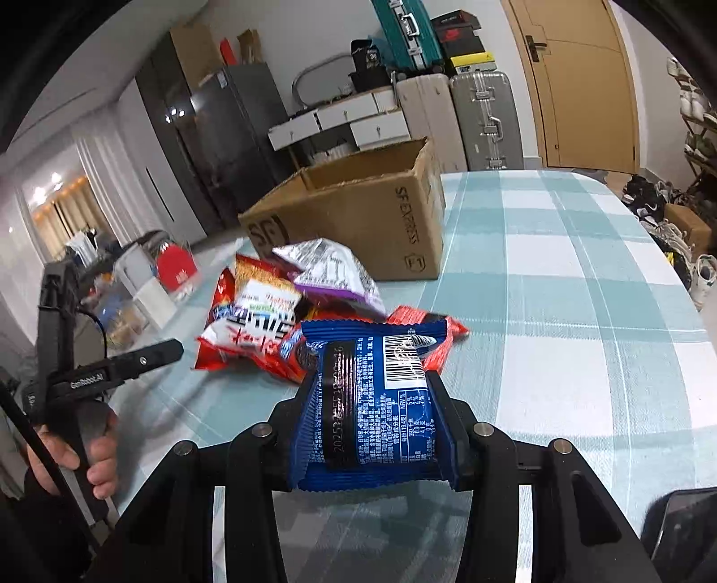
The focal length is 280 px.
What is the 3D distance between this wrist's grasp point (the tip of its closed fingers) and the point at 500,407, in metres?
0.090

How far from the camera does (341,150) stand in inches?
75.27

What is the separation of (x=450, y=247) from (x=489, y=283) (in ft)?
0.277

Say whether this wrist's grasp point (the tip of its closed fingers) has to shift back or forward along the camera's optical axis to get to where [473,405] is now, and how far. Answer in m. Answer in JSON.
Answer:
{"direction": "forward", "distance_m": 0.035}

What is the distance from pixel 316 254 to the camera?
0.784ft

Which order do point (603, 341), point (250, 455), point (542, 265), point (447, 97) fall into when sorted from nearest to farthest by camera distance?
point (250, 455) → point (603, 341) → point (542, 265) → point (447, 97)

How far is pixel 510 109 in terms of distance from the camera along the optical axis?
1.187 meters

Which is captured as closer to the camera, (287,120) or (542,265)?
(542,265)

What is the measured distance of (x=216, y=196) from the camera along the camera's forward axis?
2.672 metres

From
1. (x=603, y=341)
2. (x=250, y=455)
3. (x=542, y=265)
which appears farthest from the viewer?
(x=542, y=265)

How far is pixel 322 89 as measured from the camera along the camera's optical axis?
191.2 cm

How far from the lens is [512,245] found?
0.916ft

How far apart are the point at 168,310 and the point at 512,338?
2.785 ft

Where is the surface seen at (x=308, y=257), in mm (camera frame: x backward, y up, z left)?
(-239, 48, 55)

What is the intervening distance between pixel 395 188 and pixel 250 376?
0.219m

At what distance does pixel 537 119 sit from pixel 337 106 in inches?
63.23

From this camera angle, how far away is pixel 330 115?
1.668m

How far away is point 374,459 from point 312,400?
0.031 m

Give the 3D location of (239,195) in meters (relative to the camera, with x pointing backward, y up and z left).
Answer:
(-2.530, 1.248, 1.412)

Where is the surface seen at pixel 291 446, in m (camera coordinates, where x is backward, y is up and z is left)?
(-0.068, -0.037, 0.022)

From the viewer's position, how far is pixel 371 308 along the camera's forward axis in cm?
23.3

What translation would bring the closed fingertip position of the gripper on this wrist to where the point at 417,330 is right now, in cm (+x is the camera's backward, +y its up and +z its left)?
(-0.7, 2.7, -2.2)

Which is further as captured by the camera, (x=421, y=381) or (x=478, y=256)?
(x=478, y=256)

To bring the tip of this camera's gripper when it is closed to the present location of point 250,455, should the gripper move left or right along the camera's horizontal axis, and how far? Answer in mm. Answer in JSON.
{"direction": "left", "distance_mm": 33}

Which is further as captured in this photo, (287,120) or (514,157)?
(287,120)

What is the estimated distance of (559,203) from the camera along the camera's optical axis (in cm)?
32.7

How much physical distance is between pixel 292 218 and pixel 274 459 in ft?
0.847
